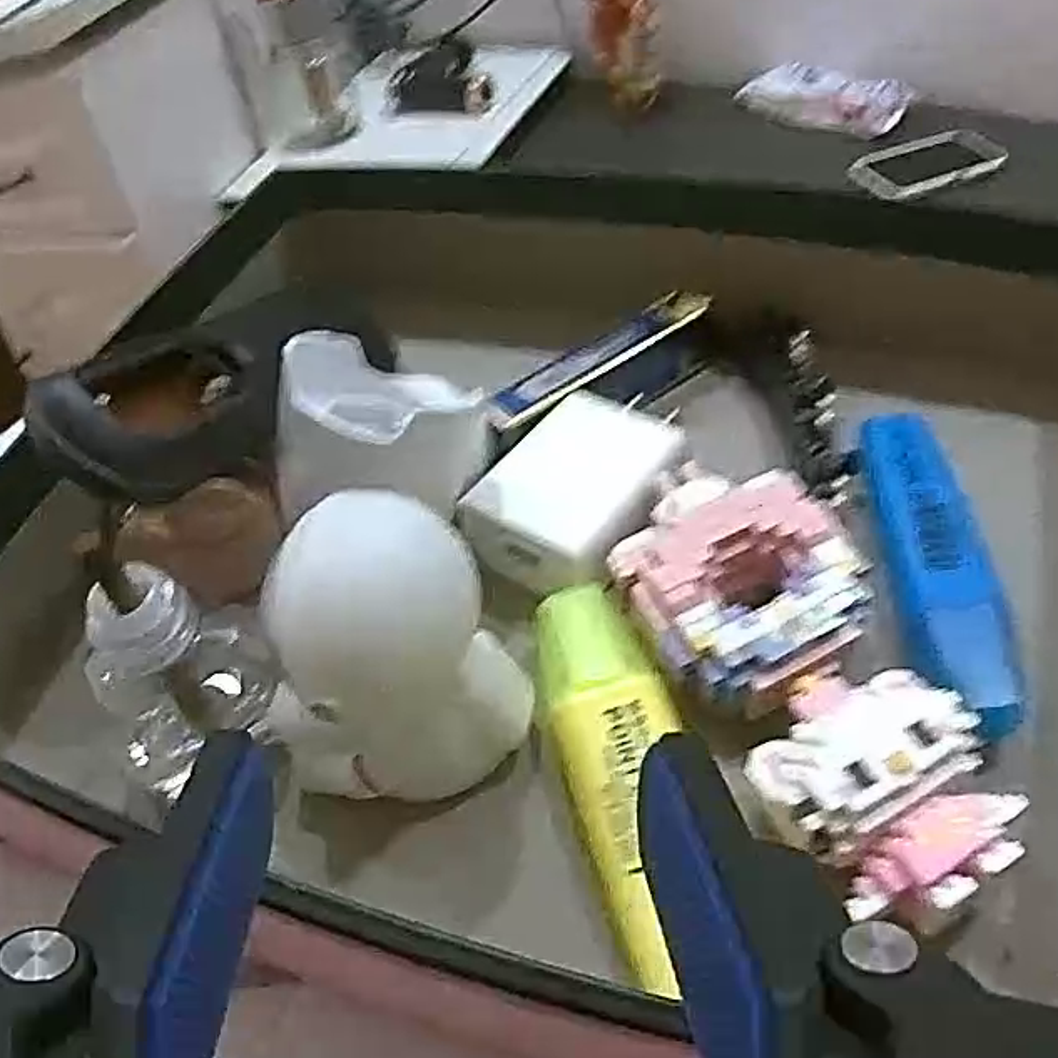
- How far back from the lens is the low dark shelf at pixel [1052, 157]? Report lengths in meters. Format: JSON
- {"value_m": 0.945}
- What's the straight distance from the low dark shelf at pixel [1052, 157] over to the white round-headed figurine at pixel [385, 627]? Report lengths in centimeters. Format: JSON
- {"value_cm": 108.9}
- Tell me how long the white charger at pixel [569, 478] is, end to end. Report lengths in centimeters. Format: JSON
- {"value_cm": 5.7}
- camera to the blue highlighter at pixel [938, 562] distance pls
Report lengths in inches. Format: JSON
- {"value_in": 8.8}
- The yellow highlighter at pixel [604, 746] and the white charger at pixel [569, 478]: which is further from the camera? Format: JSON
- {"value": "white charger"}
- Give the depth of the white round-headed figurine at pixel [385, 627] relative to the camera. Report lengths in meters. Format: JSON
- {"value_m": 0.188}
